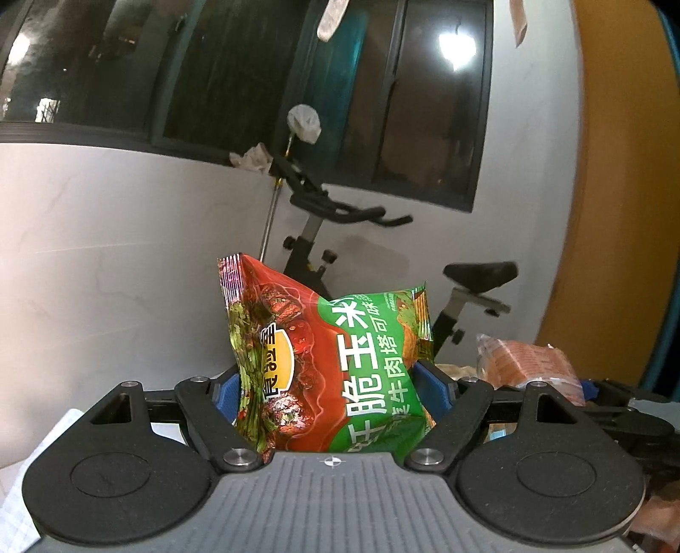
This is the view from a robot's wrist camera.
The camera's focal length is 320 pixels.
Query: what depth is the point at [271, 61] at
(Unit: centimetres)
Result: 136.2 cm
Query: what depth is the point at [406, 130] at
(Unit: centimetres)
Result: 134.5 cm
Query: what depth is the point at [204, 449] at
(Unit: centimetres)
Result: 6.2 cm
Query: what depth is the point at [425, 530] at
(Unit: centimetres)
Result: 3.9 cm
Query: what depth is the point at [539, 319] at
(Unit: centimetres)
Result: 104.2 cm
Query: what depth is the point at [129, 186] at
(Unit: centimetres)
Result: 83.3 cm
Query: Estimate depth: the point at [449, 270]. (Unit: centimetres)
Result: 95.2 cm
